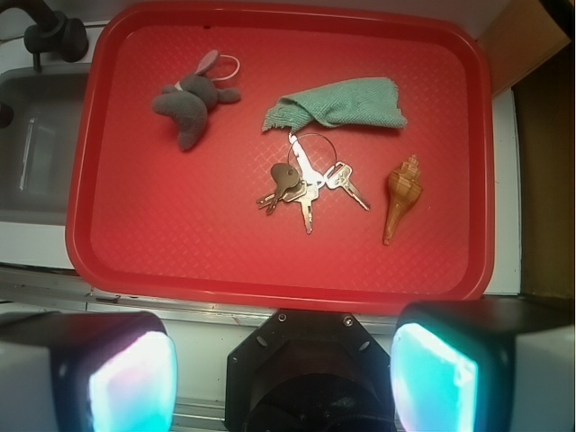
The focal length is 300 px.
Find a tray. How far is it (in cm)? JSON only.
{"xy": [181, 261], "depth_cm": 29.4}
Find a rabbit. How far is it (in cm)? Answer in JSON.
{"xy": [187, 101], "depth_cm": 26.6}
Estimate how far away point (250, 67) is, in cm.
30.8
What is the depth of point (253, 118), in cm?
30.4
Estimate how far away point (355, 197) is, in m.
0.294
